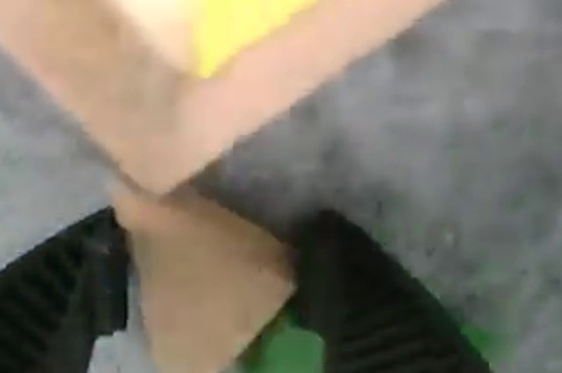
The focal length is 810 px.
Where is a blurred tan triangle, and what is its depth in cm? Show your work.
Pixel: (203, 286)
Edge pixels: (138, 300), (290, 263)
Size in pixels = sqrt((290 - 138)^2 + (300 - 263)^2) = 156 px
Physical size: about 2.4 cm
Distance from the camera = focal length * physical size / size in pixels = 810 * 2.4 / 156 = 12.5 cm
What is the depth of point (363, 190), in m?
0.121
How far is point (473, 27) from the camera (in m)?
0.109
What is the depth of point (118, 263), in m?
0.119
